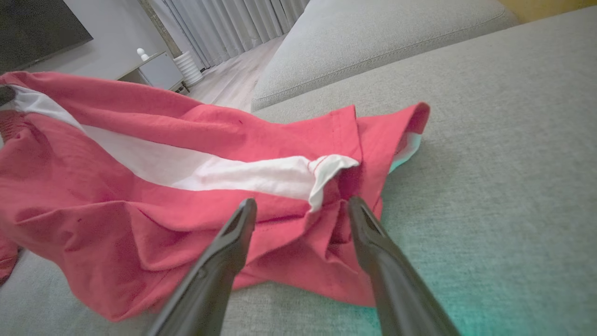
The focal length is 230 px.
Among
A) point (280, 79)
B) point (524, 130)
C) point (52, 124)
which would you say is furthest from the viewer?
point (280, 79)

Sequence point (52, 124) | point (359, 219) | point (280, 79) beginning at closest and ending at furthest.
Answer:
point (359, 219)
point (52, 124)
point (280, 79)

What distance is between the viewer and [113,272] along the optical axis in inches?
5.40

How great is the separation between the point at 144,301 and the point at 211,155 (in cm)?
10.6

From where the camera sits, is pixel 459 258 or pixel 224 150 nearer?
pixel 459 258

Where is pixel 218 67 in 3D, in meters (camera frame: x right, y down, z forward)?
(-1.163, -1.706, 3.281)

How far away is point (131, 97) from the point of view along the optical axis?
188 mm

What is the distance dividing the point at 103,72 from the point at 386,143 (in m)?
3.083

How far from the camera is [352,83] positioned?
0.273m

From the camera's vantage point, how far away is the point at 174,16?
315.8 cm

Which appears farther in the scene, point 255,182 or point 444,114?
point 444,114

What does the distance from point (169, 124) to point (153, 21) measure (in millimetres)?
3463

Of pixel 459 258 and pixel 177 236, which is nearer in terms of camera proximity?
pixel 459 258

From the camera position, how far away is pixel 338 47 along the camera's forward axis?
483 mm

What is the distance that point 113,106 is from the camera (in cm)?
18.5

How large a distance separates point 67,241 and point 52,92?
0.130 m

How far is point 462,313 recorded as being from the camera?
87 mm

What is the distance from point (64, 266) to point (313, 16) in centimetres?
102.4

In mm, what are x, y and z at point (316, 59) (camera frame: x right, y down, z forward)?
(39, -275, 495)

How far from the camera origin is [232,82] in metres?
2.252

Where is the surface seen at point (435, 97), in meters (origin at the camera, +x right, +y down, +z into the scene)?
(0.111, -0.072, 0.184)

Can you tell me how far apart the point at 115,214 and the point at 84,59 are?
297.5 cm

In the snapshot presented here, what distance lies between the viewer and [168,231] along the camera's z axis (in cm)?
14.9
